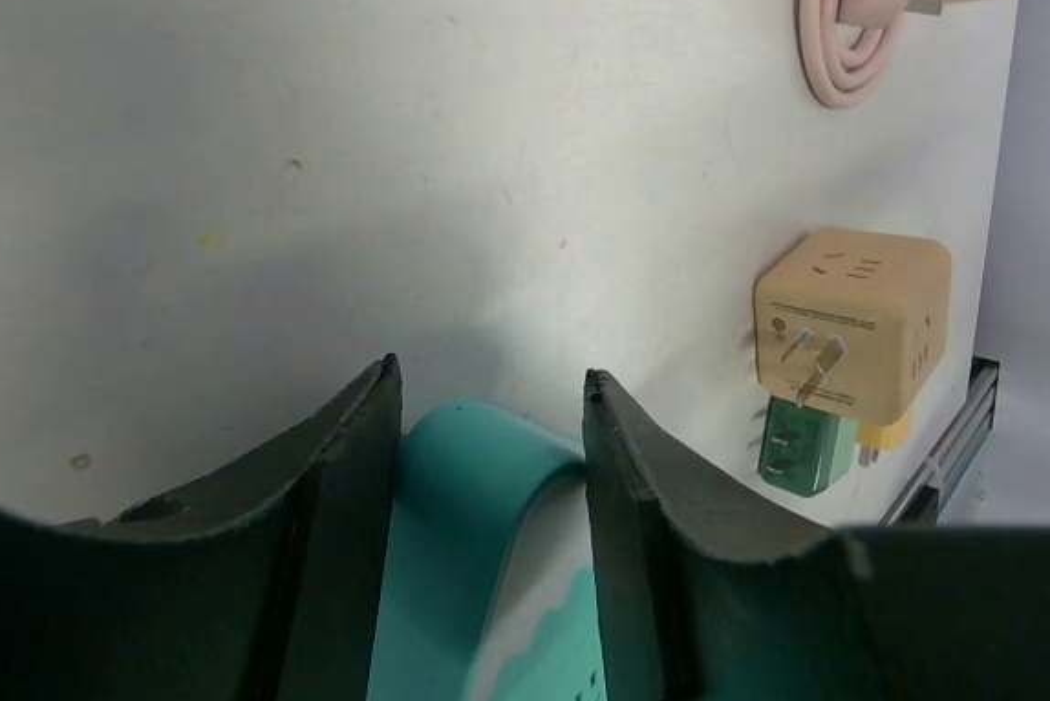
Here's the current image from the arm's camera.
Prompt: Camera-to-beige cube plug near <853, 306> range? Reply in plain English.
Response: Close to 0.256m.

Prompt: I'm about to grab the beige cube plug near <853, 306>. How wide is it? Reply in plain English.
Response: Around 0.076m, I'd say.

